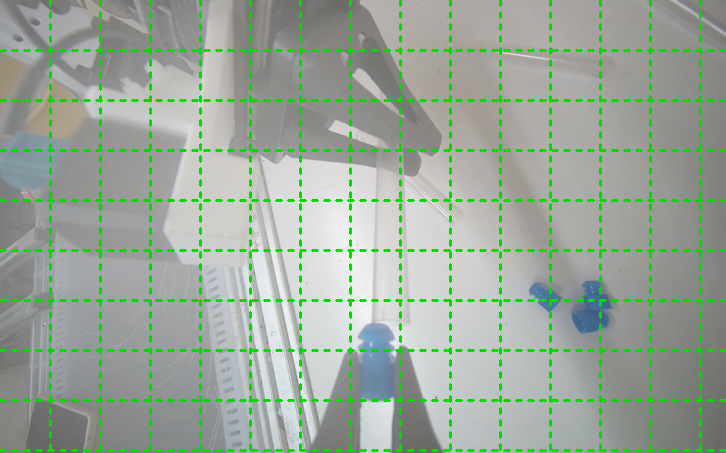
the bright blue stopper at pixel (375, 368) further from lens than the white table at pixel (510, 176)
no
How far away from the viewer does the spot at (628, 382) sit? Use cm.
19.5
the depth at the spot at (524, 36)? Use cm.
26.0
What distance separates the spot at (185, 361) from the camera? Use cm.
34.8
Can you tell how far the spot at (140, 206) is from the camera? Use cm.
6.8
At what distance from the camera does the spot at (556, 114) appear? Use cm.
23.9
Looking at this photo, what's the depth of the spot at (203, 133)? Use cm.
7.7
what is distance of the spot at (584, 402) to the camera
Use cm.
20.2
